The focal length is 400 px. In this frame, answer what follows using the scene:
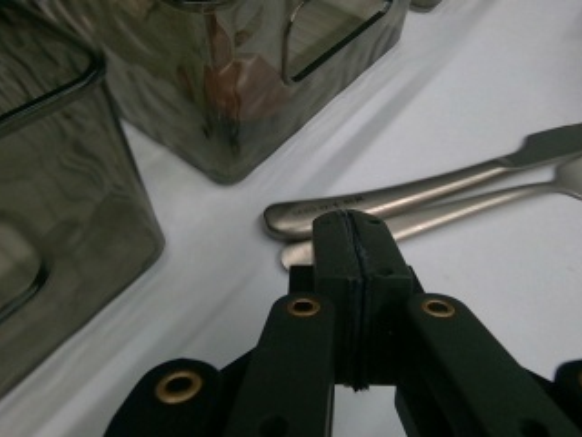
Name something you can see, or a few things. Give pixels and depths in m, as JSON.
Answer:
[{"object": "fork", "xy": [562, 186], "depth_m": 0.172}, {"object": "knife", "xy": [471, 179], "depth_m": 0.169}]

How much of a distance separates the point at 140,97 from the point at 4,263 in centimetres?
7.6

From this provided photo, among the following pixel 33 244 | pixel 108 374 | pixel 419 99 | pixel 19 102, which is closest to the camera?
pixel 33 244

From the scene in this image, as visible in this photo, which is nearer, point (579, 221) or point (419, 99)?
point (579, 221)

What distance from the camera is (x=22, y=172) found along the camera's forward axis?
85mm

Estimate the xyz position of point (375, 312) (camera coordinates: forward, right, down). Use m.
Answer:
(0.074, 0.016, 0.018)

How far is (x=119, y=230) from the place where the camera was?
0.120 meters

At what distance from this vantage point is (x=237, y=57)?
0.398ft

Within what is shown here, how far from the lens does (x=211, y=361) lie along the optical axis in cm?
12.9

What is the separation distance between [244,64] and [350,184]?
69 mm

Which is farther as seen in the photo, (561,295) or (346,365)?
(561,295)

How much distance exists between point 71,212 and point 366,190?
111 mm

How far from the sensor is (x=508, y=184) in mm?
172

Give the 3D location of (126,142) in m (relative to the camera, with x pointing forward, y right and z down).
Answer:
(0.108, -0.044, -0.020)

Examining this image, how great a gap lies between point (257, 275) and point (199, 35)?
81mm

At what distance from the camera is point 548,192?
0.171m

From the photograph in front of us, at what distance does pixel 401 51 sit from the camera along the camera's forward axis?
0.225m

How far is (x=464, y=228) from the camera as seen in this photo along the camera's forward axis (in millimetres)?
160
